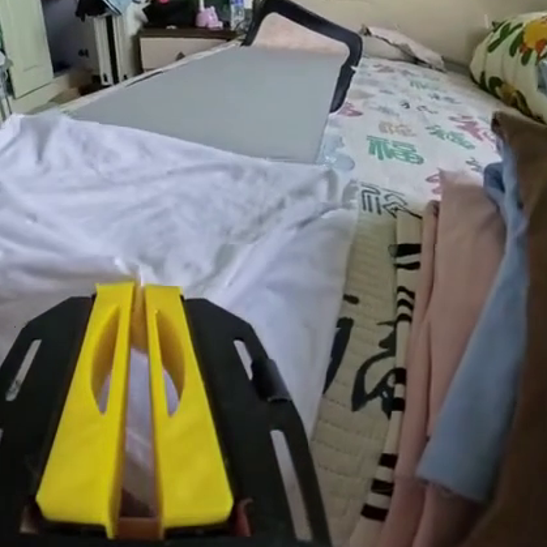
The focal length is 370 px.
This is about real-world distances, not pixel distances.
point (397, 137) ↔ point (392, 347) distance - 63.9 centimetres
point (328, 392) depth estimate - 30.0 centimetres
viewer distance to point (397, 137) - 82.9 centimetres
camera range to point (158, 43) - 220.9 centimetres
